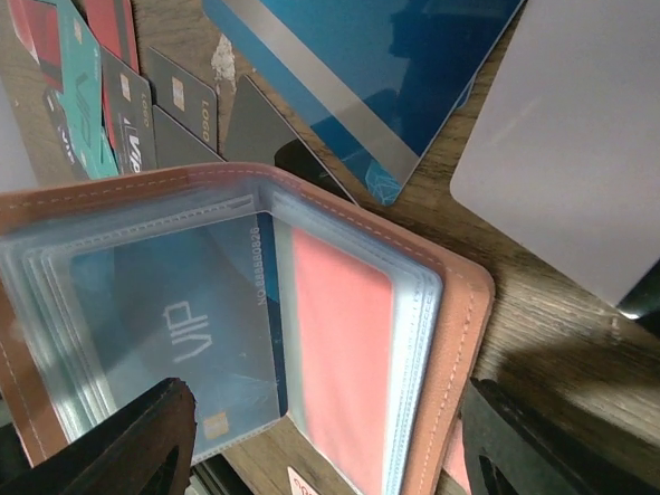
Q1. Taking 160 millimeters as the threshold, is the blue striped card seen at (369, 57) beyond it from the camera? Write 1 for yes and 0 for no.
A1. 0

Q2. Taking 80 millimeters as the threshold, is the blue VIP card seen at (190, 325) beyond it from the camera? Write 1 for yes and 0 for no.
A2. 1

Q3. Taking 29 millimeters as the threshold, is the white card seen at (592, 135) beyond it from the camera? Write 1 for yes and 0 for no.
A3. 1

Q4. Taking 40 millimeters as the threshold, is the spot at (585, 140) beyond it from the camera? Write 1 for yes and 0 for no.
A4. 1

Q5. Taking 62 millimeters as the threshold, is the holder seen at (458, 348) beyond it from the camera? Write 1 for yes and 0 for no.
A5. 1

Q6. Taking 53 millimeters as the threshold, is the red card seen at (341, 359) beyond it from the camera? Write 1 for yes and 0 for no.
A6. 1

